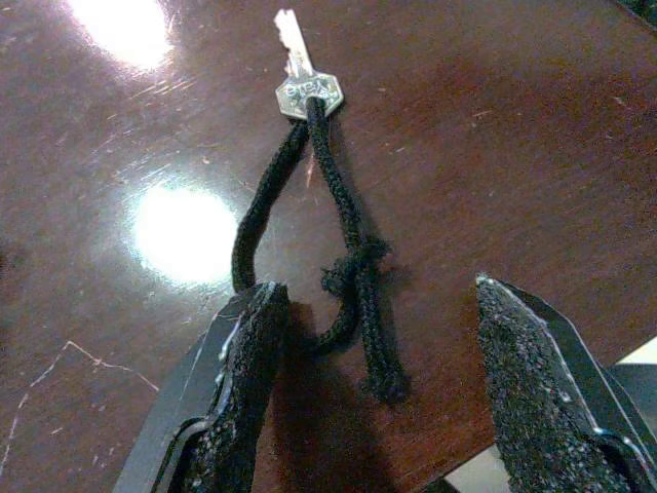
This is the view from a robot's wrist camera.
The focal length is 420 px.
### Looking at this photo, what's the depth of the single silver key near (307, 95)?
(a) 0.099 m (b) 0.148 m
b

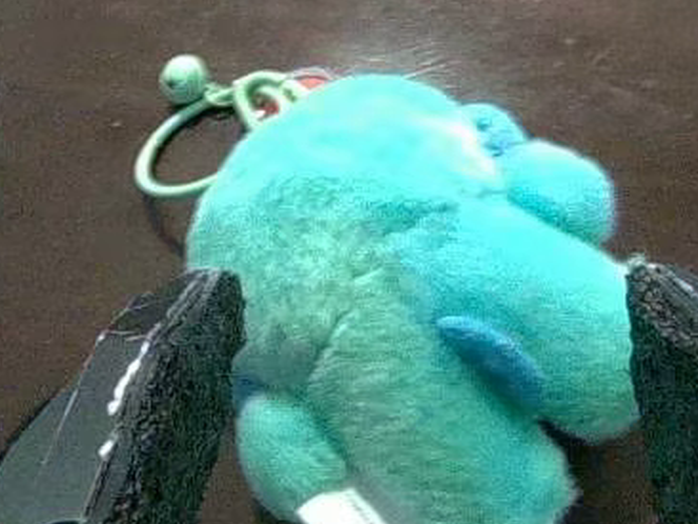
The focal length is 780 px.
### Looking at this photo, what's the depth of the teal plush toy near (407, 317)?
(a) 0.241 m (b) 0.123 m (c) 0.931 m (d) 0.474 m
b

